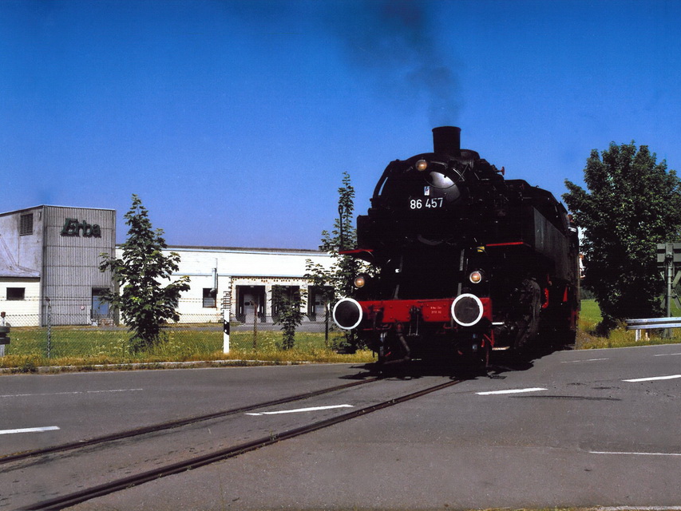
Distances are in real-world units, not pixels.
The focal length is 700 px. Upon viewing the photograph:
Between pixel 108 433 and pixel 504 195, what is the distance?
26.9ft

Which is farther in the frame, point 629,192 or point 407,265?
point 629,192

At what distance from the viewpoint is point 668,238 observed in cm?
2604

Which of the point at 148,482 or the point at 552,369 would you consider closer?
the point at 148,482

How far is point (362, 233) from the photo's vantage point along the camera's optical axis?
12.9 meters

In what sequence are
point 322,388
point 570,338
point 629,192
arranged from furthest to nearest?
point 629,192 → point 570,338 → point 322,388

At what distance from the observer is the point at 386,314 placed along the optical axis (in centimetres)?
1174

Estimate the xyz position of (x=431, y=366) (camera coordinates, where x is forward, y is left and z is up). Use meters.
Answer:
(13.53, -1.76, -2.15)

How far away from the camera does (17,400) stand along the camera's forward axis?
9.19m

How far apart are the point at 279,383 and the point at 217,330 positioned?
61.1 feet

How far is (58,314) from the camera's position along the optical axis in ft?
130

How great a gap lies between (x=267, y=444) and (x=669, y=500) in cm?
324

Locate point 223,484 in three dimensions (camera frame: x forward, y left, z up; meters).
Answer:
(4.91, 0.81, -1.60)

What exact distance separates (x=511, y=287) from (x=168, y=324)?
27.0ft

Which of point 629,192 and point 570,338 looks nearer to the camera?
point 570,338

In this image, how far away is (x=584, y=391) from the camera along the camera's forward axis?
9.63 metres

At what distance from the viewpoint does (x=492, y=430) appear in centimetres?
685

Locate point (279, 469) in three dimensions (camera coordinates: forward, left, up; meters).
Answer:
(5.32, 0.47, -1.62)

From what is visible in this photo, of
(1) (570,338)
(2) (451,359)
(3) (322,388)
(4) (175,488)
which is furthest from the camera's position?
(1) (570,338)

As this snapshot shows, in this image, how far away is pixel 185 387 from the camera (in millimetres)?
10487

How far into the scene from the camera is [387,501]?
14.9 feet

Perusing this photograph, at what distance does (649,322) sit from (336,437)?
59.9 feet

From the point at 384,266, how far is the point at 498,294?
2073 millimetres
